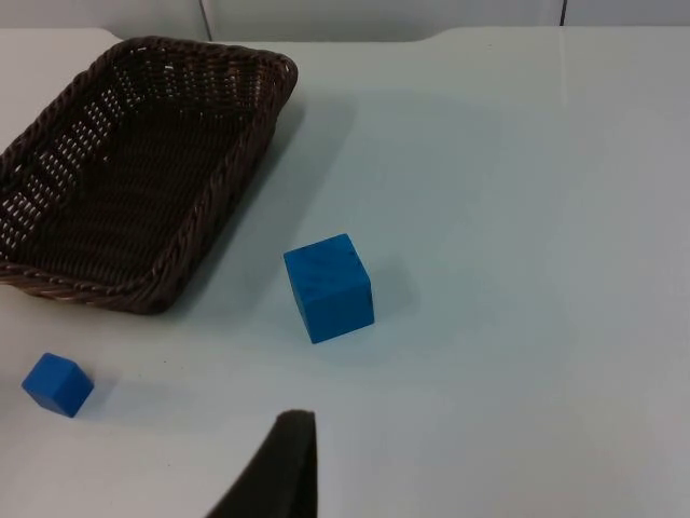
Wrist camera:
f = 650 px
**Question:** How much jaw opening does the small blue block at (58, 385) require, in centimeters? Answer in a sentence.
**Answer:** In reality, the small blue block at (58, 385) is 4.0 centimeters wide.

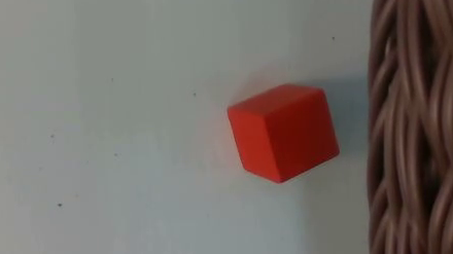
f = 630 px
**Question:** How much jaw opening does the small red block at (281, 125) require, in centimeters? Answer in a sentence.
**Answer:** In reality, the small red block at (281, 125) is 3.9 centimeters wide.

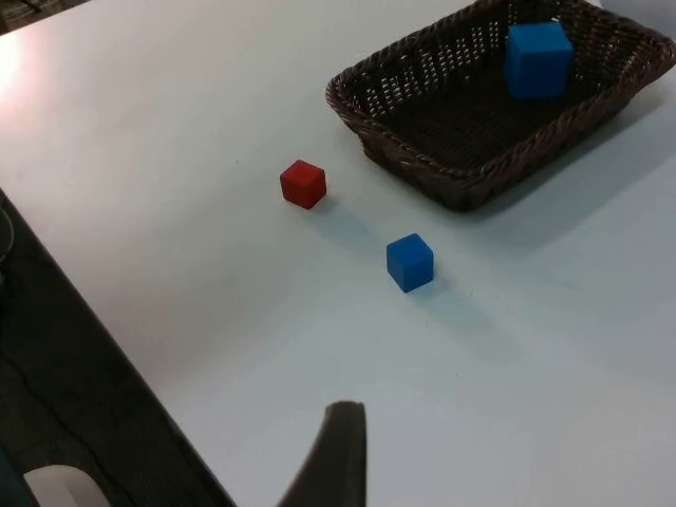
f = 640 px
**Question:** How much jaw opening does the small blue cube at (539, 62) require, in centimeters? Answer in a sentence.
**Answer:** In reality, the small blue cube at (539, 62) is 6.2 centimeters wide.

